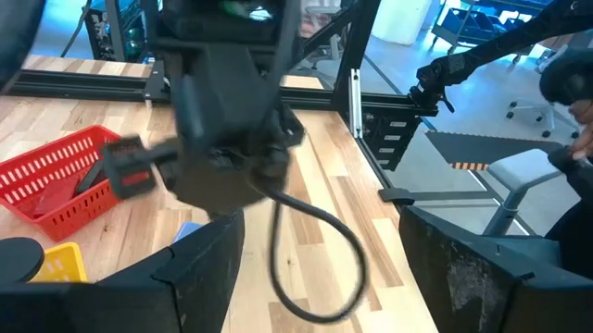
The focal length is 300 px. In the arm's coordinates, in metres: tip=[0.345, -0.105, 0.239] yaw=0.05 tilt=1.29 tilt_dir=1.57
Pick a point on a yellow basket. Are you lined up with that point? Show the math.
Yellow basket: pixel (62, 268)
Spot straight below the gripper: below the picture
Offset right in the picture ~ -0.210 m
Offset up in the picture ~ 0.100 m
Picture right, in the arm's axes = (cos(yaw), sin(yaw)) = (cos(0.05), sin(0.05)) = (0.999, 0.050)
Picture up, in the arm's axes = (-sin(yaw), cos(yaw)) = (-0.050, 0.999)
Move = offset right * picture right + offset up * picture up = -0.210 * (0.999, 0.050) + 0.100 * (-0.050, 0.999) = (-0.215, 0.089) m
Goal = tip + move = (0.345, -0.105) + (-0.215, 0.089) = (0.130, -0.016) m
Length of the move = sqrt((-0.215)**2 + 0.089**2) = 0.233 m
Lined up (within 0.02 m)? 0.233 >= 0.02, so no
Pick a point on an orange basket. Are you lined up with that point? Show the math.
Orange basket: pixel (62, 160)
Spot straight below the gripper: below the picture
Offset right in the picture ~ -0.301 m
Offset up in the picture ~ 0.253 m
Picture right, in the arm's axes = (cos(yaw), sin(yaw)) = (cos(0.05), sin(0.05)) = (0.999, 0.050)
Picture up, in the arm's axes = (-sin(yaw), cos(yaw)) = (-0.050, 0.999)
Move = offset right * picture right + offset up * picture up = -0.301 * (0.999, 0.050) + 0.253 * (-0.050, 0.999) = (-0.313, 0.238) m
Goal = tip + move = (0.345, -0.105) + (-0.313, 0.238) = (0.032, 0.133) m
Length of the move = sqrt((-0.313)**2 + 0.238**2) = 0.393 m
Lined up (within 0.02 m)? 0.393 >= 0.02, so no
